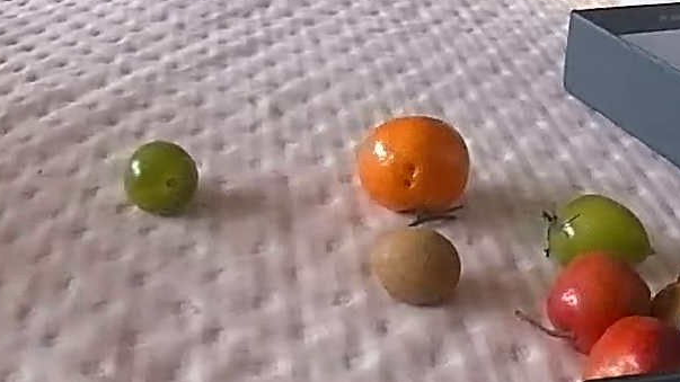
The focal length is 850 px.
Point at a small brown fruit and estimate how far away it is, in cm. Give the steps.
Position in the image: (412, 259)
Edge pixels: (371, 266), (460, 266)
Apparent span = 460 − 371 = 89 px
Real span ≈ 2.8 cm
Depth = focal length × real span ÷ apparent span = 850 × 2.8 ÷ 89 = 26.7 cm
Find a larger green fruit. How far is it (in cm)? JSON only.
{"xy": [593, 223], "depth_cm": 26.9}
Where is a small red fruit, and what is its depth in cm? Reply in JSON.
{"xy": [599, 290], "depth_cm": 23.4}
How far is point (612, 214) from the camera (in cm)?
27.0
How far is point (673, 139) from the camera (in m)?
0.34
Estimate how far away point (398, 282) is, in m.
0.26
